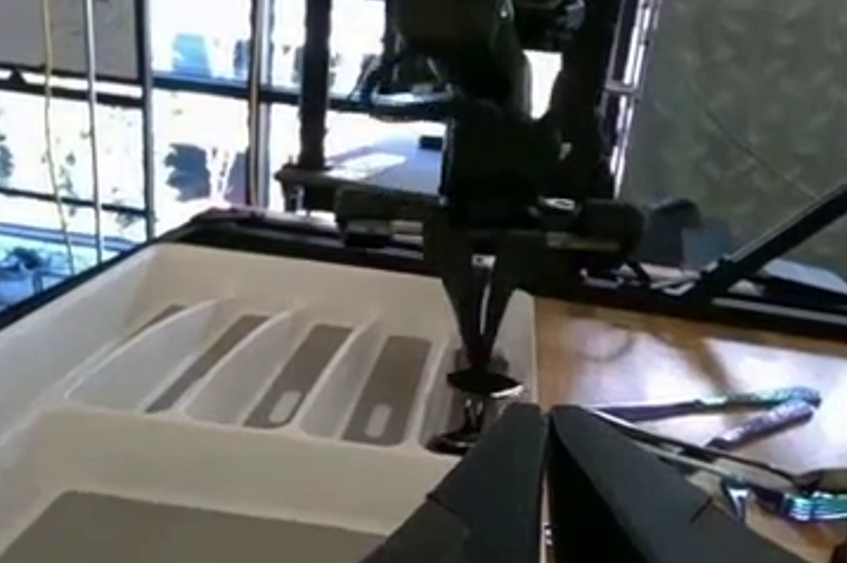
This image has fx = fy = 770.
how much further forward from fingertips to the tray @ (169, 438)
9.6 in

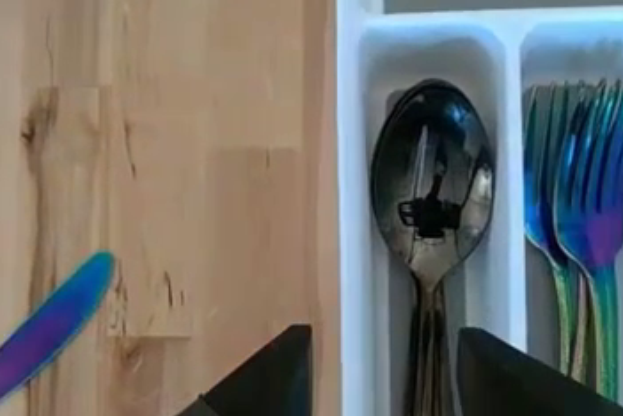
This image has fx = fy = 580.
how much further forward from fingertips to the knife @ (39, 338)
5.2 in

